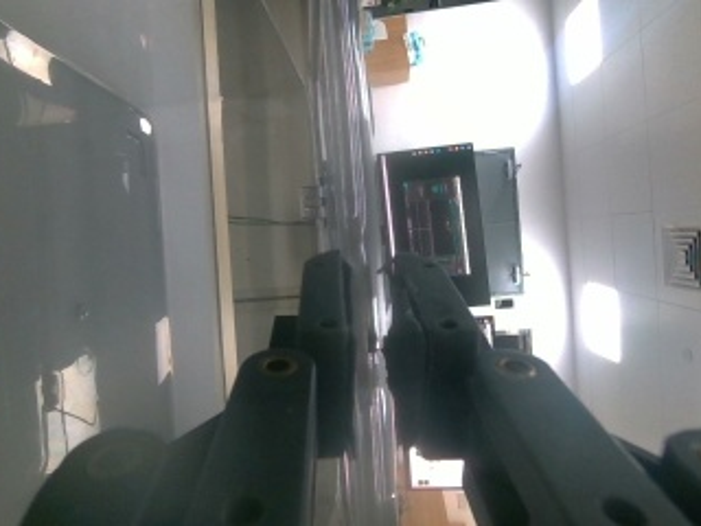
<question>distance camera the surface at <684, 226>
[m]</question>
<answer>2.79</answer>
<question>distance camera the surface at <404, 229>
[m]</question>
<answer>1.78</answer>
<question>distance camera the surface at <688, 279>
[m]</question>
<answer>2.77</answer>
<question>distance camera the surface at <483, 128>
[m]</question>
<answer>3.91</answer>
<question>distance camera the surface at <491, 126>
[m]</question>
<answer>3.91</answer>
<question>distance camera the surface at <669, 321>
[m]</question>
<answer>2.94</answer>
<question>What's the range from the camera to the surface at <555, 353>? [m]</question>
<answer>3.94</answer>
